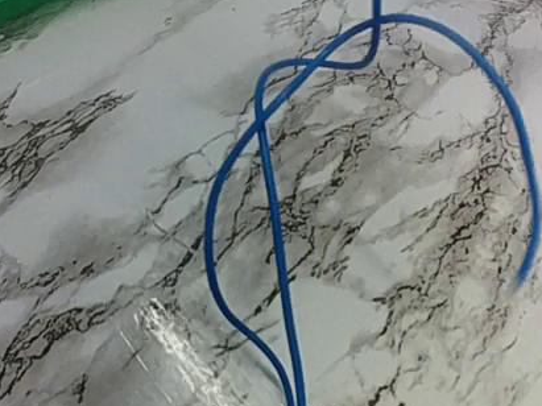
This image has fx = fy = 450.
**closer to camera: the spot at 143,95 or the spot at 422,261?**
the spot at 422,261

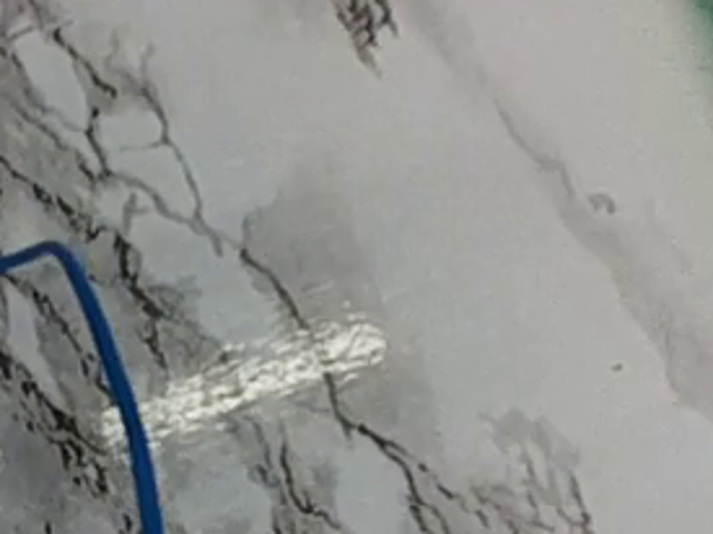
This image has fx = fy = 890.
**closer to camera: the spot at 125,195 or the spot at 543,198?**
the spot at 125,195

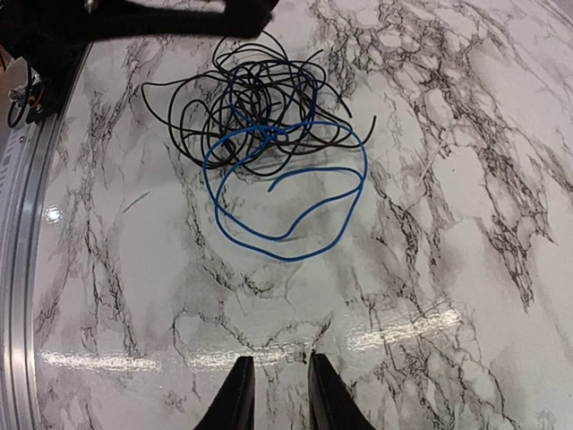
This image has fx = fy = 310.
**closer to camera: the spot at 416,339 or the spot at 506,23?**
the spot at 416,339

